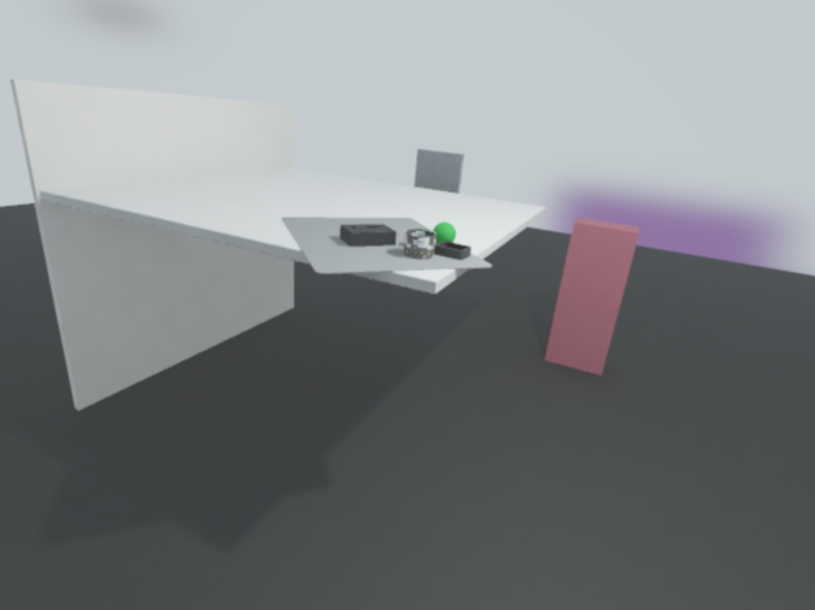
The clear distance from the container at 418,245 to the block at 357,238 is 2.2 inches.
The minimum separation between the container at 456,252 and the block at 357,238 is 4.0 inches.
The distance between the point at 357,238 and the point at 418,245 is 6.1 inches.
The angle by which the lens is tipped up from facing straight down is 68 deg.
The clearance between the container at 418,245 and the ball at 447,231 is 2.4 inches.
